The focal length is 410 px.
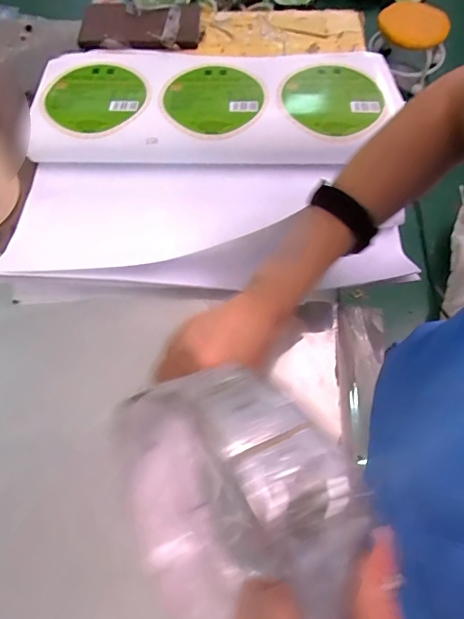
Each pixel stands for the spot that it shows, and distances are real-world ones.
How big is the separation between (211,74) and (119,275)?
32.9cm

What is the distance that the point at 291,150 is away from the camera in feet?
1.76

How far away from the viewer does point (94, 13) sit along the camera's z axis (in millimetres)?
598

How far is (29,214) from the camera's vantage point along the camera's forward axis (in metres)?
0.54

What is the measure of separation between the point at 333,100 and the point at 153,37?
28.6 cm

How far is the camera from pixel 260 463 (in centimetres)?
17.1

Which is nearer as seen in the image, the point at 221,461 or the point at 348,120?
the point at 221,461

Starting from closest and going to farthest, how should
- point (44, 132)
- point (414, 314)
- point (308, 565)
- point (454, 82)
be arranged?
point (308, 565) < point (454, 82) < point (44, 132) < point (414, 314)

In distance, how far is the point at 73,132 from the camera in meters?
0.52

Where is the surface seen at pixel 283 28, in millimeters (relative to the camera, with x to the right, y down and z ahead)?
(79, -429, 625)

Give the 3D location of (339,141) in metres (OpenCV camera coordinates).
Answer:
(0.138, -0.214, 0.522)

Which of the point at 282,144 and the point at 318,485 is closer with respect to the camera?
the point at 318,485

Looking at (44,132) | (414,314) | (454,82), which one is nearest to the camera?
(454,82)

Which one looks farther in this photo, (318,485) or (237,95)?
(237,95)

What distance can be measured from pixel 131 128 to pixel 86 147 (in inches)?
2.55

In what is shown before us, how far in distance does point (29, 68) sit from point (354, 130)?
49.6 centimetres

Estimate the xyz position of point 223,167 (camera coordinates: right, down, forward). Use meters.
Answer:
(-0.011, -0.191, 0.551)

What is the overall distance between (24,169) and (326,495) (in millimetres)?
561

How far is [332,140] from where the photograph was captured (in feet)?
1.72

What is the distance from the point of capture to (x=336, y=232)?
1.178 ft

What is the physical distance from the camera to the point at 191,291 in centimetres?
46.9

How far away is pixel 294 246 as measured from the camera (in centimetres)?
39.2

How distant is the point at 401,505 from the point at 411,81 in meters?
1.54
